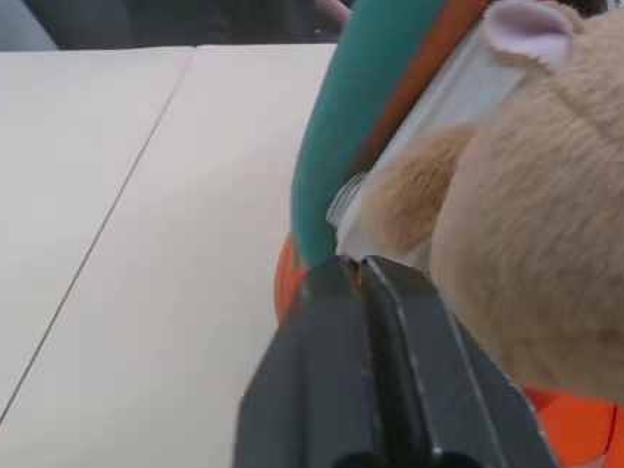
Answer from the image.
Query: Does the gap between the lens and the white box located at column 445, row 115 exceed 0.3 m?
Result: no
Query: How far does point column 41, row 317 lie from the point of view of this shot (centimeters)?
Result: about 36.4 cm
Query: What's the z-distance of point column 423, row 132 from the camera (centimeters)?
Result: about 14.6 cm
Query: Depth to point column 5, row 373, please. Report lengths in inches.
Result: about 13.0 in
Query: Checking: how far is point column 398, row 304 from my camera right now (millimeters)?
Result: about 74 mm
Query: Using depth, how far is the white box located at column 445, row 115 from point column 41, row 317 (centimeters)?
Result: about 31.5 cm
